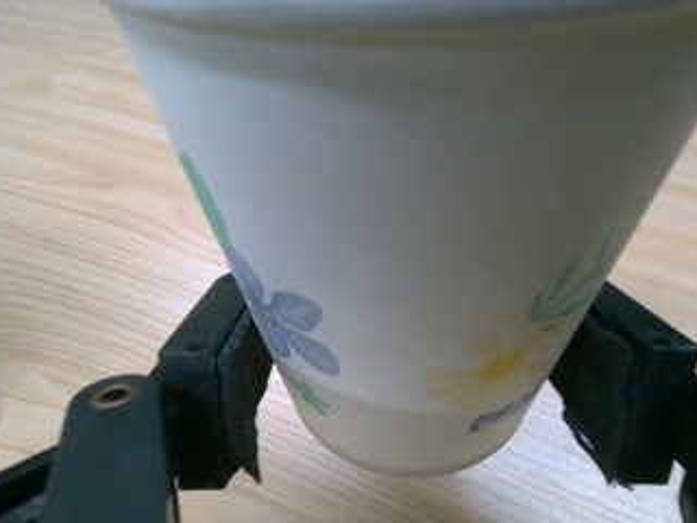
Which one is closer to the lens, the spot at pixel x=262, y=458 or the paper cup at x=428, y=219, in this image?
The paper cup at x=428, y=219

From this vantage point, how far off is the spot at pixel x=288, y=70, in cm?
3.4cm

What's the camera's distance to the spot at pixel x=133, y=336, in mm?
189mm

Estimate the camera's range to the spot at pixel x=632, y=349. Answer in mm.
71mm

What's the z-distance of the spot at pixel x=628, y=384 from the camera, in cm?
7.0cm

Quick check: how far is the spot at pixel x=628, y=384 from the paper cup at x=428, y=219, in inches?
2.0in

